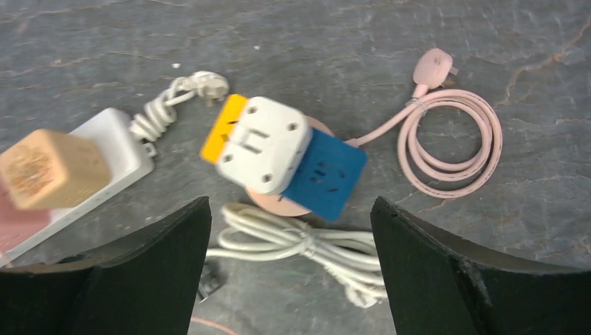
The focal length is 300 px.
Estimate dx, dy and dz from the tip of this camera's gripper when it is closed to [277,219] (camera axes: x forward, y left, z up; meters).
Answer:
(0.138, 0.014, -0.032)

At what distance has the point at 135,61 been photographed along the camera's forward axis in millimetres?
359

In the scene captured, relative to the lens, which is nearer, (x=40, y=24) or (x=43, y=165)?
(x=43, y=165)

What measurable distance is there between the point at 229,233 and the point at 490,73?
0.310 metres

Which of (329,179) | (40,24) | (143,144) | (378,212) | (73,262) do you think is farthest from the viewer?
(40,24)

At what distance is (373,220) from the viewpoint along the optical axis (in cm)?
14.7

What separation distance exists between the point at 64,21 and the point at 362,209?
431 millimetres

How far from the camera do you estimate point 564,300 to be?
0.048 metres

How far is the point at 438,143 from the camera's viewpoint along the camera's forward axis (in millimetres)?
305

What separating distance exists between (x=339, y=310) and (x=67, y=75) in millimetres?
419

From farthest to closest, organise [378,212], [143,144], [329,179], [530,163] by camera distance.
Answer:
[143,144]
[530,163]
[329,179]
[378,212]

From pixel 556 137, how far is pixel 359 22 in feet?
0.754

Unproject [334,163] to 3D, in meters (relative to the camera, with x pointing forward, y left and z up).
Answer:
(0.228, -0.031, 0.004)

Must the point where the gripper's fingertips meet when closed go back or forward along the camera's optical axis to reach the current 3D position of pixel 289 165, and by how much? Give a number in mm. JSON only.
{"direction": "forward", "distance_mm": 57}

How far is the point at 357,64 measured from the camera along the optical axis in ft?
1.066

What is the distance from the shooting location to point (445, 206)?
0.978ft

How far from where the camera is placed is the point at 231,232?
29.5 cm

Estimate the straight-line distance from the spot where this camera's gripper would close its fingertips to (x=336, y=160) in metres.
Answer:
0.089

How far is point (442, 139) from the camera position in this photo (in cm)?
30.5

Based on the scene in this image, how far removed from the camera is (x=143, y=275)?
8.3 cm

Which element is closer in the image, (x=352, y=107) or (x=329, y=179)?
(x=329, y=179)

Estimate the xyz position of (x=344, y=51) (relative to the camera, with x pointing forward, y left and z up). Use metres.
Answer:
(0.328, -0.055, 0.128)

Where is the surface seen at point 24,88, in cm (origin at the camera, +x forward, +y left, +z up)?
(37.4, 33.7, 10.0)

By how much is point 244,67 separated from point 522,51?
11.47 inches

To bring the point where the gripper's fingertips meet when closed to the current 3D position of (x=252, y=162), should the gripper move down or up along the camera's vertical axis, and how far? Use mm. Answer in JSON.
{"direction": "up", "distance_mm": 21}

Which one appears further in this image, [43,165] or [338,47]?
[338,47]

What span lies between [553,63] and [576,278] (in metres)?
0.359
